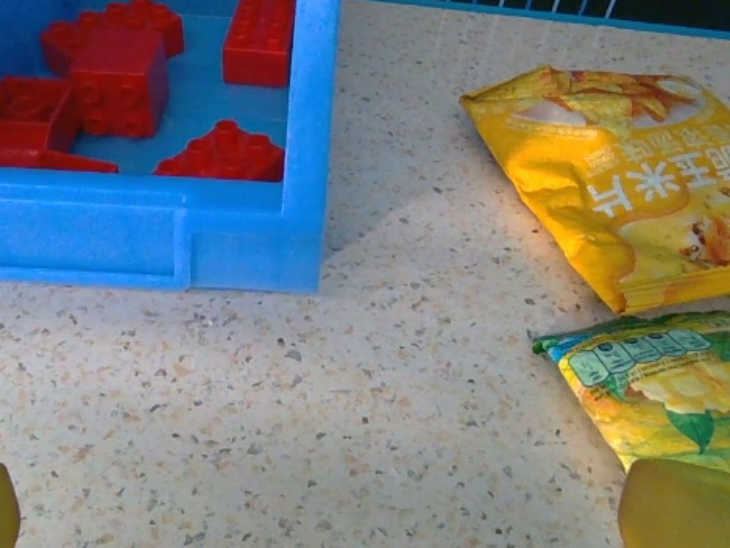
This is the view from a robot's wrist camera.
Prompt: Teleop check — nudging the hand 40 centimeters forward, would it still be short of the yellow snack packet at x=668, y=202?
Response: No

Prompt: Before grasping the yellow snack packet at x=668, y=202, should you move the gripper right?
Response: Yes

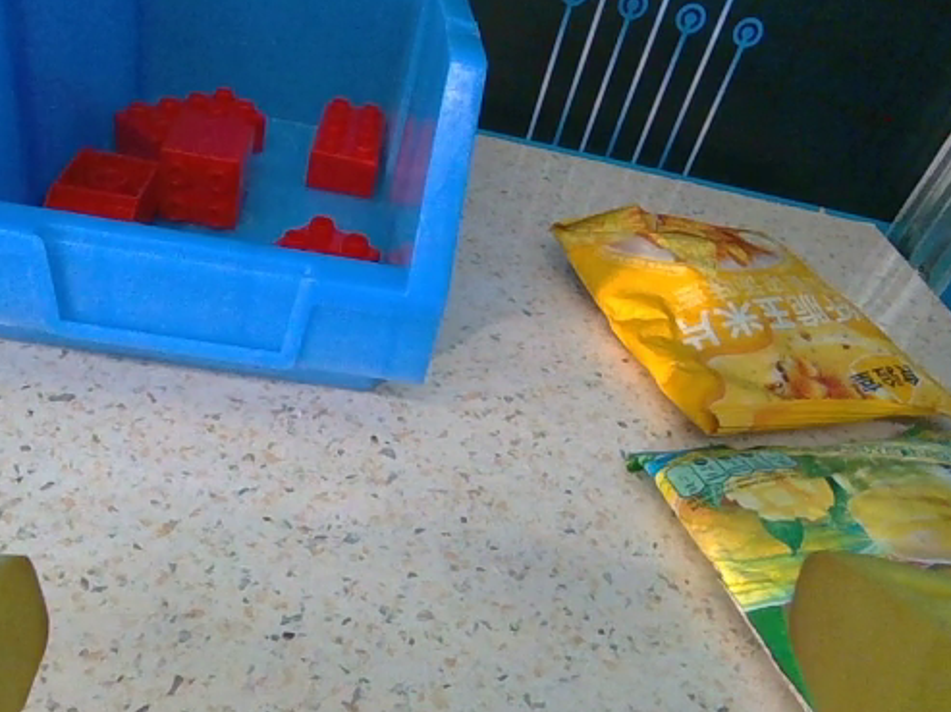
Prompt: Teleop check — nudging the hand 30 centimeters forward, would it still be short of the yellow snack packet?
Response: No

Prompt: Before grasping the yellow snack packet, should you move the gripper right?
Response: Yes

